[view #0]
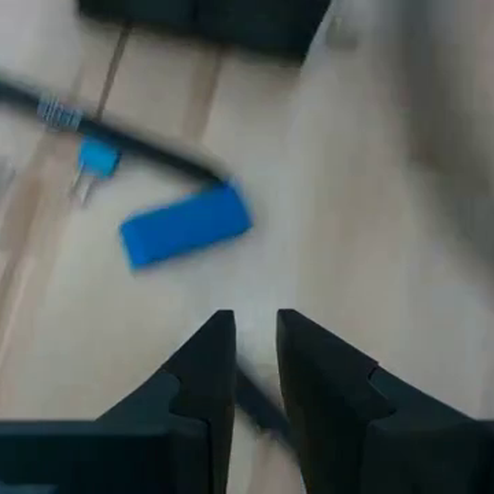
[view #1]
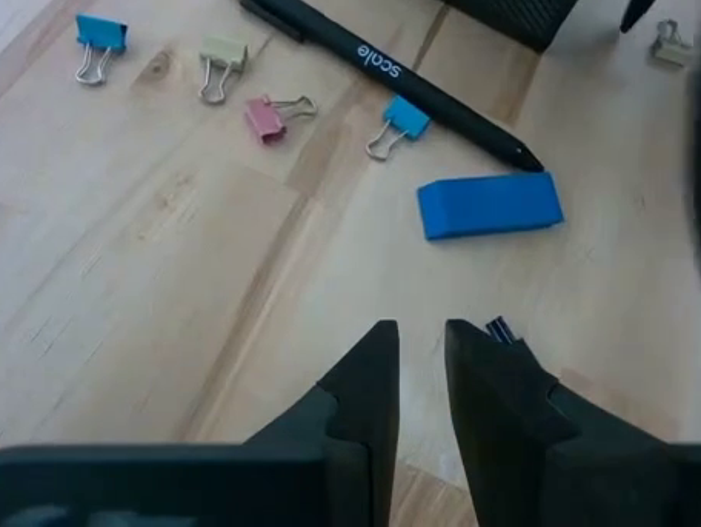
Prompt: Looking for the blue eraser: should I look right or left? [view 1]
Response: Right.

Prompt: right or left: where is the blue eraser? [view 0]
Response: Left.

